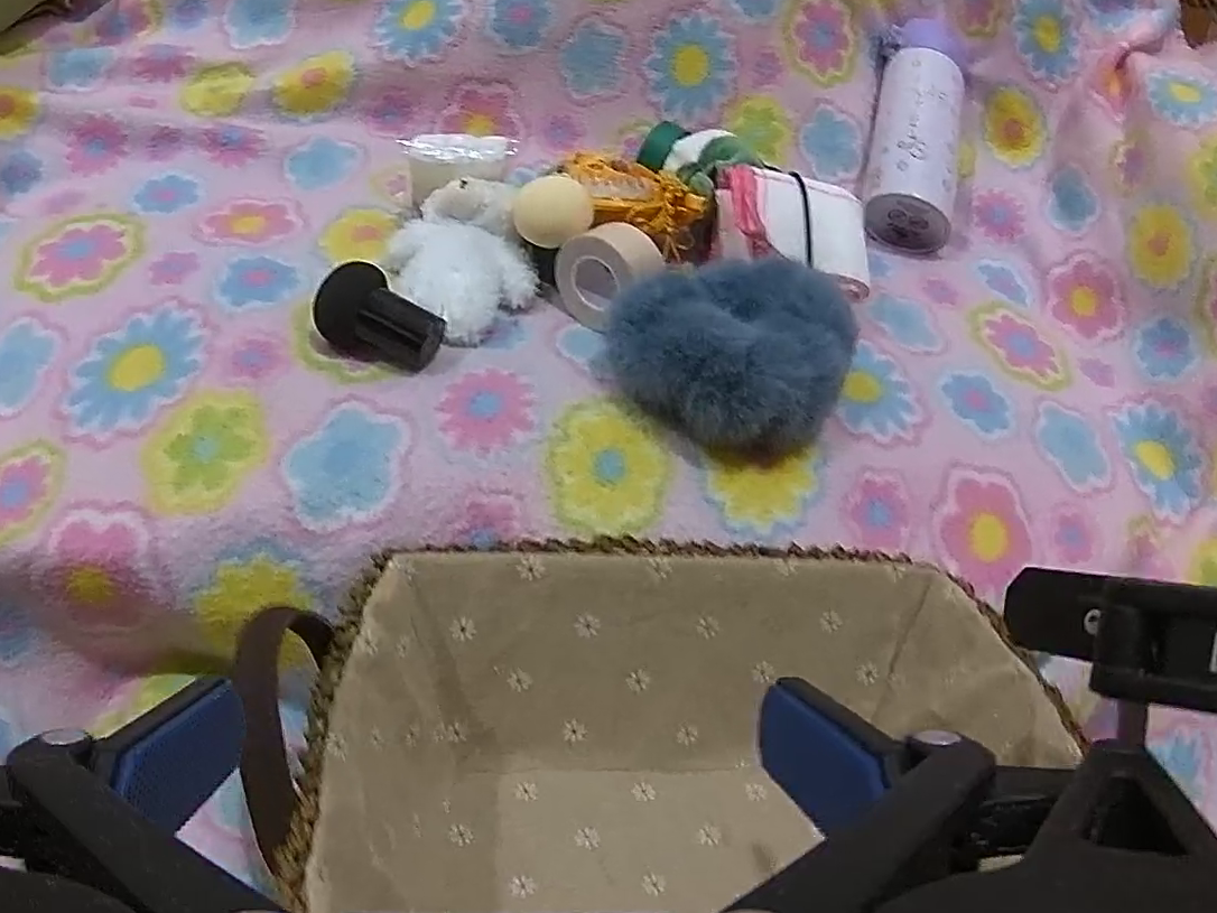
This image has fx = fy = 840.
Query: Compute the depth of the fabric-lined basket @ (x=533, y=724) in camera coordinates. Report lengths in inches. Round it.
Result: 13in from the camera.
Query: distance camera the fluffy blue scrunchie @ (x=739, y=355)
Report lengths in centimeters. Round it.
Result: The fluffy blue scrunchie @ (x=739, y=355) sits about 30cm away.
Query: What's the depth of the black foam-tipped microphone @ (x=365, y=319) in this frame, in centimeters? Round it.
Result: About 34cm from the camera.
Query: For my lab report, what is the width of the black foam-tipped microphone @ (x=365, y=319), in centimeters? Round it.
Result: My estimate is 3cm.
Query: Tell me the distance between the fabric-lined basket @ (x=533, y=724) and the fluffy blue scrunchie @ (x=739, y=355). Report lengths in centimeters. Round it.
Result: It's about 16cm.
